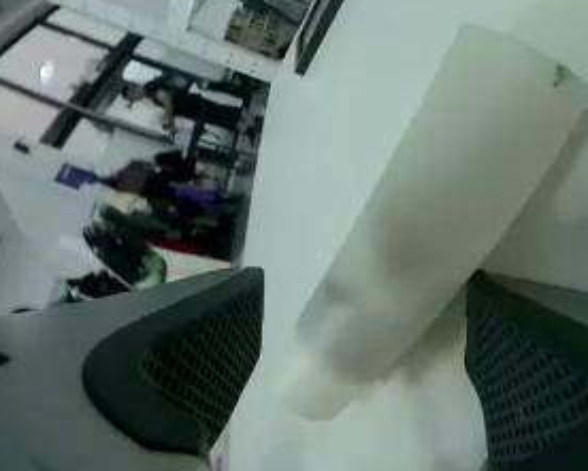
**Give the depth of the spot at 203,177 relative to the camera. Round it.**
375 centimeters

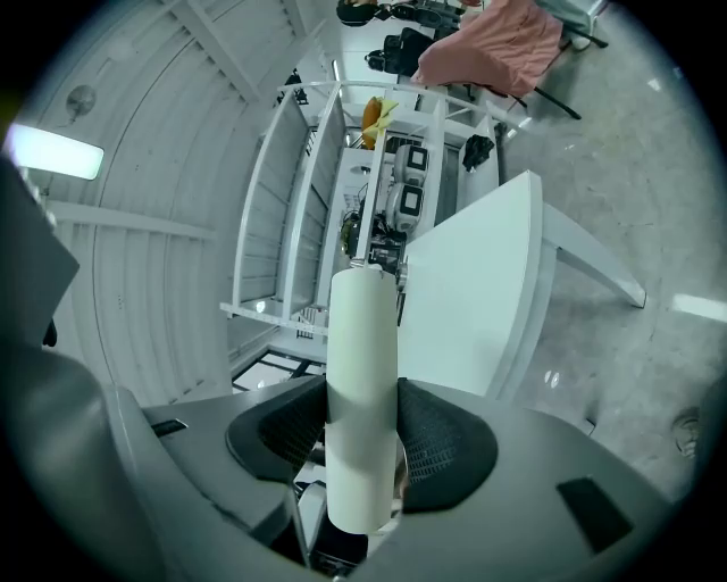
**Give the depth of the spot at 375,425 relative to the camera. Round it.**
8 centimeters

